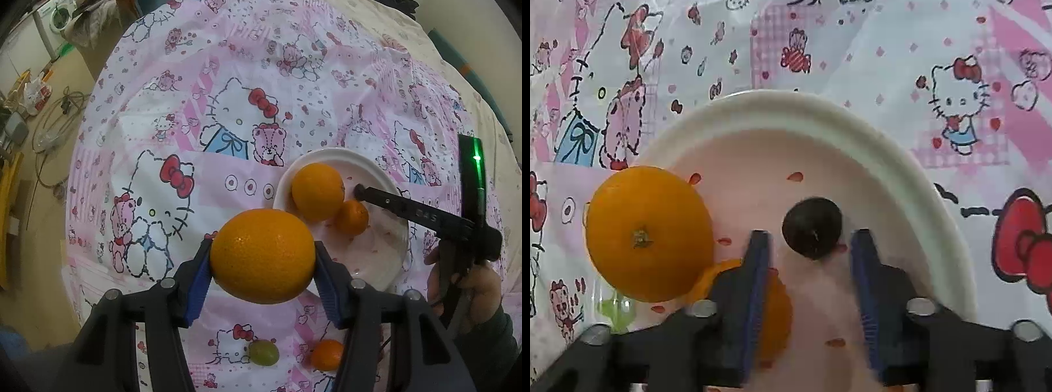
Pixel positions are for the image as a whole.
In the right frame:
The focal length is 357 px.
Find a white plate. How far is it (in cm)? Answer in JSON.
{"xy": [945, 236], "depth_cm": 10.3}
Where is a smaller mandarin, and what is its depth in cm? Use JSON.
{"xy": [774, 317], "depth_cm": 12.5}
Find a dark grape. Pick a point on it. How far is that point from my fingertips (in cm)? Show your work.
Where the fingertips would meet: at (811, 250), depth ≈ 12.9 cm
Dark grape: at (812, 228), depth ≈ 13.5 cm
Forward = object depth - fingertip depth = 13.5 - 12.9 = 0.6 cm
Right of the fingertips ≈ 0.0 cm
Down from the fingertips ≈ -0.7 cm
Straight-line distance = √(forward² + right² + down²) = √(0.6² + 0.0² + (-0.7)²) = 0.9 cm
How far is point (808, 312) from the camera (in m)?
0.138
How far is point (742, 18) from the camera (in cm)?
17.4
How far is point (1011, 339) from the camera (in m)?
0.062
